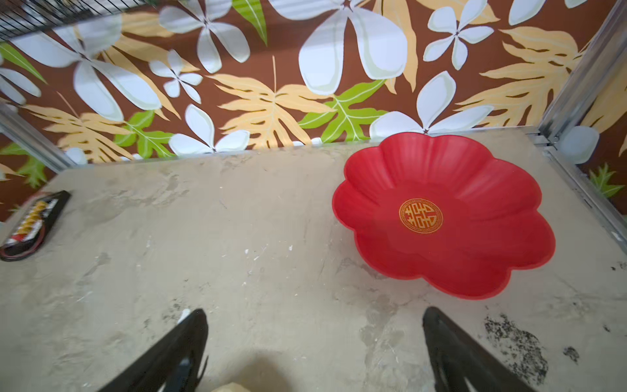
The fruit bowl at pixel column 475, row 190 is at a depth of 333 mm.
